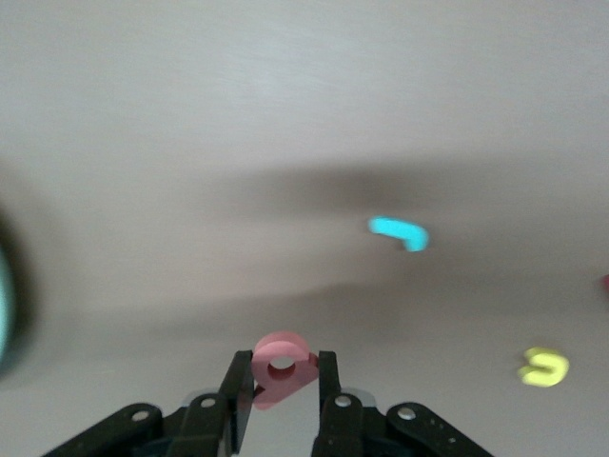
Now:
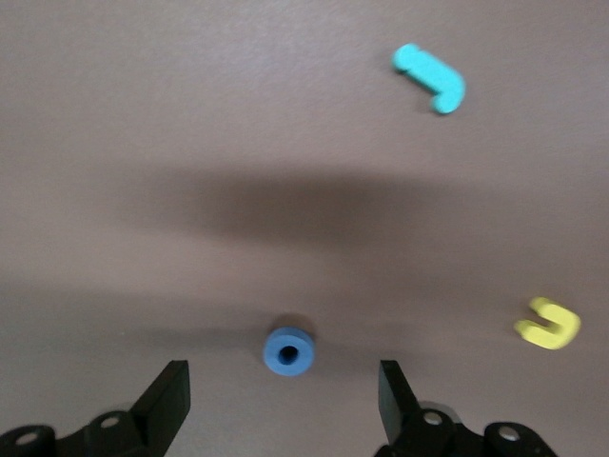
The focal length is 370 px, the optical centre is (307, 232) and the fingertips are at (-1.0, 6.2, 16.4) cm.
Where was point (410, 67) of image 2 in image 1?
[384, 231]
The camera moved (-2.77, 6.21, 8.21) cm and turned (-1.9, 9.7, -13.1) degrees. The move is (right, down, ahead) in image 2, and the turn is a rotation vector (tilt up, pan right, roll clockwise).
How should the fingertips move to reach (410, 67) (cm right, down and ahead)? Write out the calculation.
In image 1: (384, 231)
Lens distortion: small
Corrected for the turn = (384, 231) rotated by (1.9, -9.7, 13.1) degrees = (320, 229)
Shift in y = 229 − 67 = 162 px
Pixels from centre = 229 − 232 = -3 px
Depth = (focal length × move down − pixels from centre × move ahead) ÷ shift = (370 × 6.21 − (-3) × 8.21) ÷ 162 = (2297.7 − (-24.63)) ÷ 162 = 2322.33 ÷ 162 = 14.3 cm
Right of the camera = (x − centre x) × depth ÷ focal length = (410 − 307) × 14.3 ÷ 370 = 4.0 cm
Down from the camera = (y − centre y) × depth ÷ focal length = (67 − 232) × 14.3 ÷ 370 = -6.4 cm
From the fingertips = (right, down, depth) − fingertips = (4.0, -6.4, 14.3) − (-1.0, 6.2, 16.4) = (5.0, -12.6, -2.1) cm
Between the fingers? no
